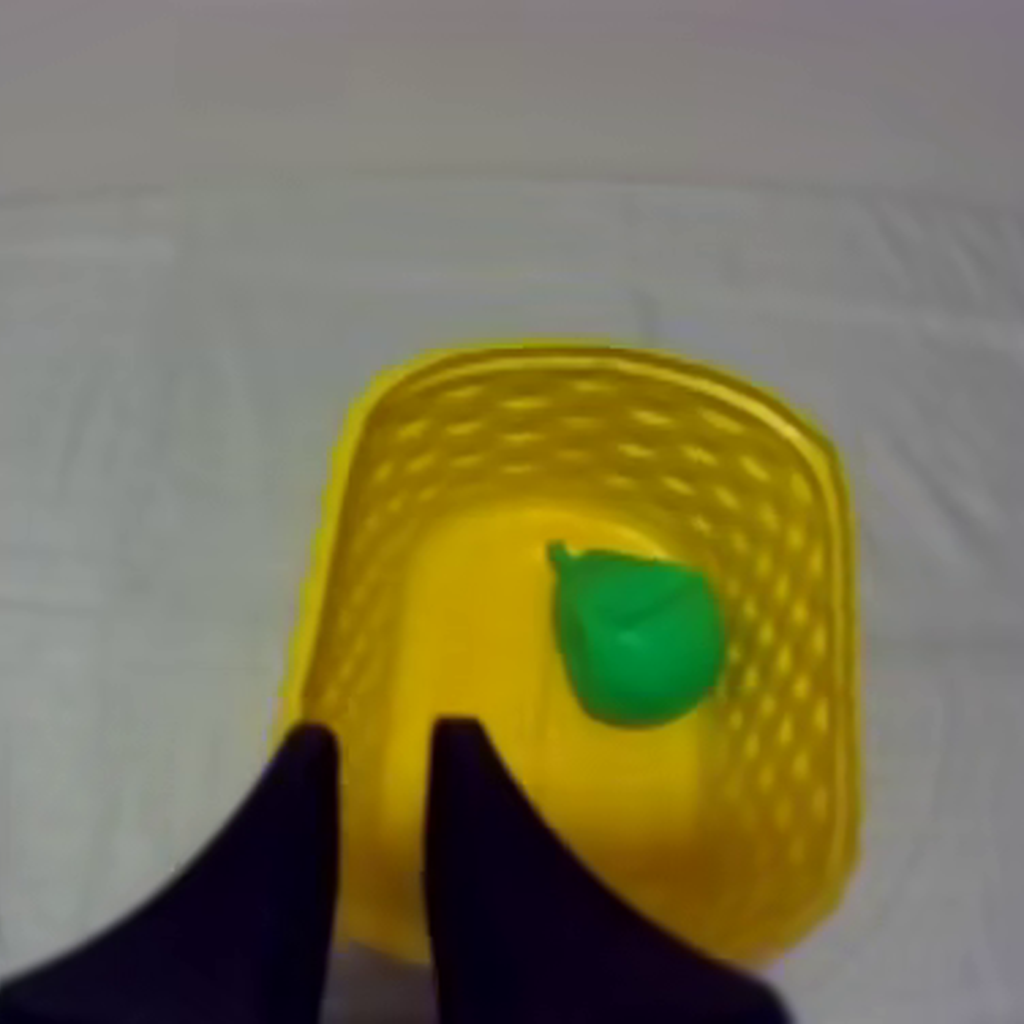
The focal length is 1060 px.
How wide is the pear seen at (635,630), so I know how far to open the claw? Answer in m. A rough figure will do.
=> Close to 0.06 meters.
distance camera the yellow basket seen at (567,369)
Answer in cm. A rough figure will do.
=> Its depth is about 37 centimeters.
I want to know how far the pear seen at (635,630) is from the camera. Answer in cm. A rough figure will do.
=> The depth is 37 centimeters.
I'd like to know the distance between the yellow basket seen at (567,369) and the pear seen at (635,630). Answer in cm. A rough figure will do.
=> That's roughly 10 centimeters.
